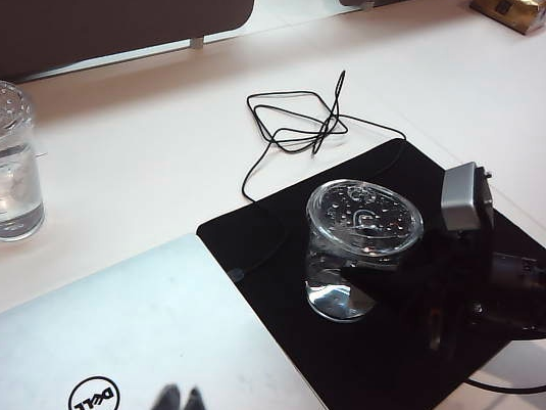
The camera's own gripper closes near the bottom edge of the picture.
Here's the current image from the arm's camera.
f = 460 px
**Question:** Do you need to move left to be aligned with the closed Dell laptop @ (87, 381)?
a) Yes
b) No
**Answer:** a) Yes

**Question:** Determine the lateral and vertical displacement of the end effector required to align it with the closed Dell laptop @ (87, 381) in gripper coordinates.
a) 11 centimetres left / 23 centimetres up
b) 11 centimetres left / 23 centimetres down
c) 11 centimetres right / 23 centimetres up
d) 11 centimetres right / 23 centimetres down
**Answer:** b) 11 centimetres left / 23 centimetres down

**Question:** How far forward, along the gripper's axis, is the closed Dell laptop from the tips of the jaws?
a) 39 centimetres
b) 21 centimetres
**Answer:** b) 21 centimetres

